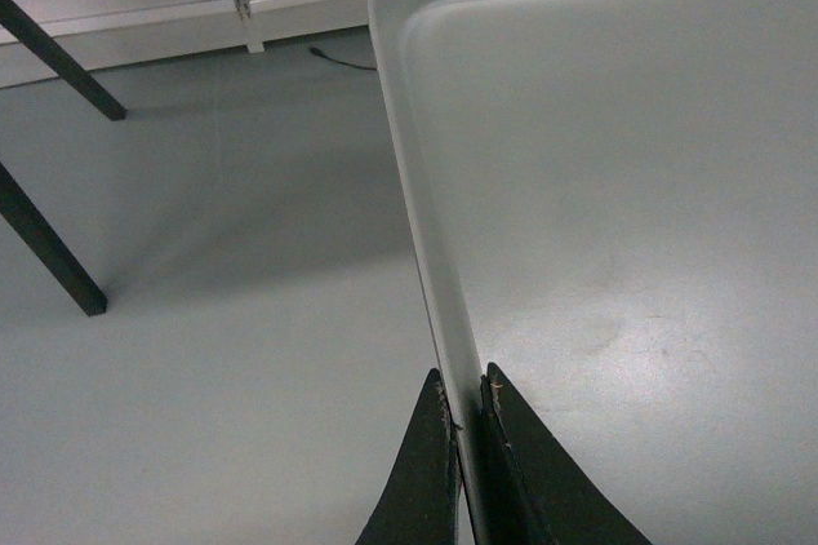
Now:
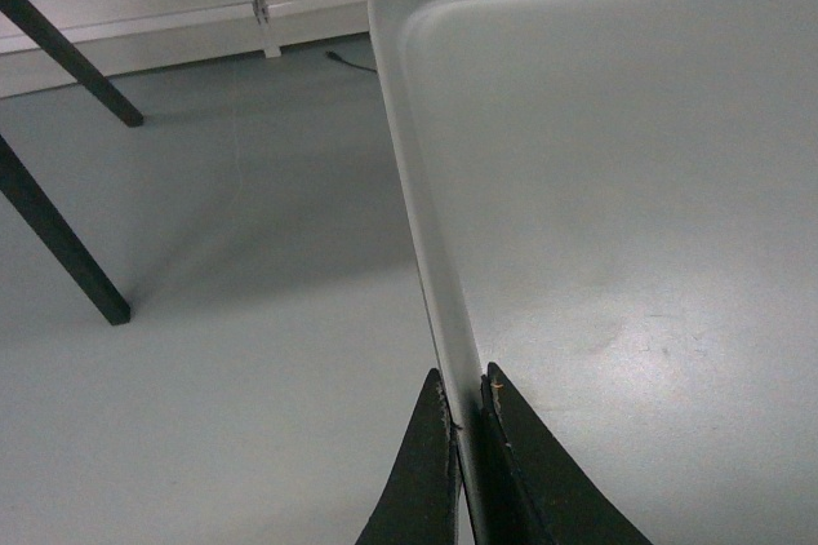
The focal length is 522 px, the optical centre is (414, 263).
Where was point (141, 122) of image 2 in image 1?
[123, 115]
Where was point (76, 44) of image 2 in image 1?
[59, 38]
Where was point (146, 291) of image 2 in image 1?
[123, 282]
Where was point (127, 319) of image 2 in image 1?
[103, 310]
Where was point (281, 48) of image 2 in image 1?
[264, 43]
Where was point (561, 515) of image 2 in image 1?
on the gripper
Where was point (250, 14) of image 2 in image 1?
[233, 9]
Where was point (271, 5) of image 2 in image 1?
[253, 1]
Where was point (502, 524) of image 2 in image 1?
on the gripper
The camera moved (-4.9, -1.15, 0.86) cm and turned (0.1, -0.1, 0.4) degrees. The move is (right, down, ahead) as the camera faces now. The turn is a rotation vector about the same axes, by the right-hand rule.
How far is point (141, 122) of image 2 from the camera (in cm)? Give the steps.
Same point in image 1: (123, 115)
Lens distortion: small
With the camera's turn undone = (123, 115) rotated by (-0.1, 0.1, -0.4) degrees = (123, 118)
Parallax in x = 123 − 141 = -18 px
Pixels from centre = 123 − 414 = -291 px
Depth = (focal length × move right − pixels from centre × move ahead) / parallax = (522 × (-4.9) − (-291) × 0.86) / (-18) = (-2557.8 − (-250.26)) / (-18) = -2307.54 / (-18) = 128.2 cm
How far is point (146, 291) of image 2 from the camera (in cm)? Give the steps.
Same point in image 1: (123, 282)
Lens distortion: small
With the camera's turn undone = (123, 282) rotated by (-0.1, 0.1, -0.4) degrees = (124, 285)
Parallax in x = 124 − 146 = -22 px
Pixels from centre = 124 − 414 = -290 px
Depth = (focal length × move right − pixels from centre × move ahead) / parallax = (522 × (-4.9) − (-290) × 0.86) / (-22) = (-2557.8 − (-249.4)) / (-22) = -2308.4 / (-22) = 104.9 cm
